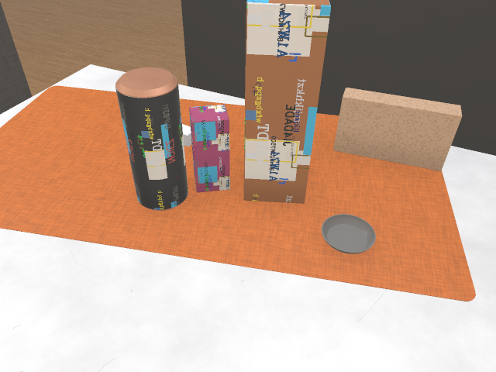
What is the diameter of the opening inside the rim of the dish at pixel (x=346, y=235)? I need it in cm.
4.8
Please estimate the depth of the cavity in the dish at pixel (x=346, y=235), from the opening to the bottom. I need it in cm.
0.7
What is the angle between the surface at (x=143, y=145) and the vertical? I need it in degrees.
0
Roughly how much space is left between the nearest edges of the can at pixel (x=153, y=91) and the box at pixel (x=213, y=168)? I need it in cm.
0.9
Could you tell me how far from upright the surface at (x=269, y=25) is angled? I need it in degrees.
0
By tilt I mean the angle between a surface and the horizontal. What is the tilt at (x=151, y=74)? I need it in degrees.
0
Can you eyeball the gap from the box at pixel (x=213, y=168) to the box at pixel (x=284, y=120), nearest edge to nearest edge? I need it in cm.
1.6
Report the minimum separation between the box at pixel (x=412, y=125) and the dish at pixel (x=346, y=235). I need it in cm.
11.9
